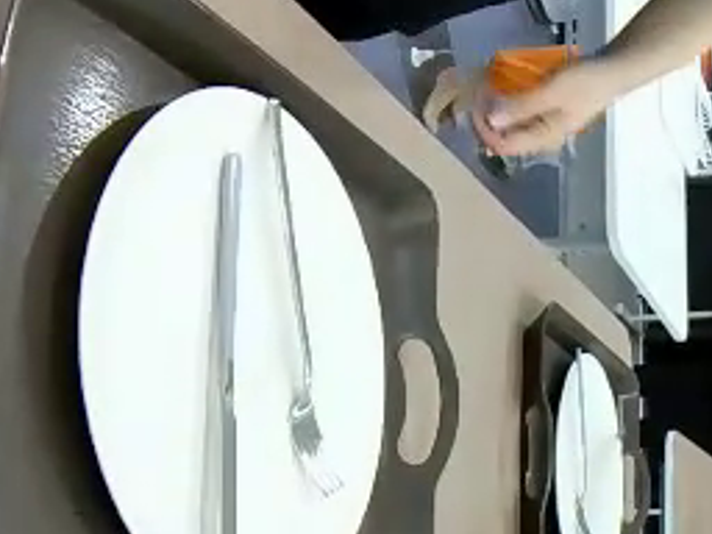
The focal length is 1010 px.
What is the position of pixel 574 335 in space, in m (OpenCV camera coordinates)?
(0.222, 0.068, 1.014)

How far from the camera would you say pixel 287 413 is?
545mm

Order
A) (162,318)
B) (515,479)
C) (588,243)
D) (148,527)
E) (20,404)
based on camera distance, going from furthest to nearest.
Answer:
1. (588,243)
2. (515,479)
3. (162,318)
4. (148,527)
5. (20,404)

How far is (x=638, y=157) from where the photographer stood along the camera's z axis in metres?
1.49

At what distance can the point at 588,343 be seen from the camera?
1052 mm

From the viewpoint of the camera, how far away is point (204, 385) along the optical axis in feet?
1.59

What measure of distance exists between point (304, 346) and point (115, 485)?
17.5 centimetres

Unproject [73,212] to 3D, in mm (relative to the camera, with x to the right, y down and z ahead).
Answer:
(-120, -25, 419)

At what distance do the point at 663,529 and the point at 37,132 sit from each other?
1.87 metres

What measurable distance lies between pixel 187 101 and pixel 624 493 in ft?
2.80

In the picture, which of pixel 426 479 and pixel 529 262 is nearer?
pixel 426 479

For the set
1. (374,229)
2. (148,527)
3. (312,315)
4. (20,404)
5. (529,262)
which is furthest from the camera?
(529,262)

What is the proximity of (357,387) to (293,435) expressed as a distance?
59 mm

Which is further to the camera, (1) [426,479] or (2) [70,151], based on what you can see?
(1) [426,479]

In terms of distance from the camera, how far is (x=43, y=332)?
0.40 m

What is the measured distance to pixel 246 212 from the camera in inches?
21.04

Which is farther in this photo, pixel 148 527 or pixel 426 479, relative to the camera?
pixel 426 479

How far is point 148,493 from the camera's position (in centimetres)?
42.9

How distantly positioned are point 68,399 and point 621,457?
2.815ft

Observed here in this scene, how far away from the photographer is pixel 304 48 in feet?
1.98

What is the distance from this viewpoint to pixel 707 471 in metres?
2.44

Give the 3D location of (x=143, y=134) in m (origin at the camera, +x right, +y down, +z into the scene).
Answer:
(-0.095, -0.060, 0.443)

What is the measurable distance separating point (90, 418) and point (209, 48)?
19.2 cm
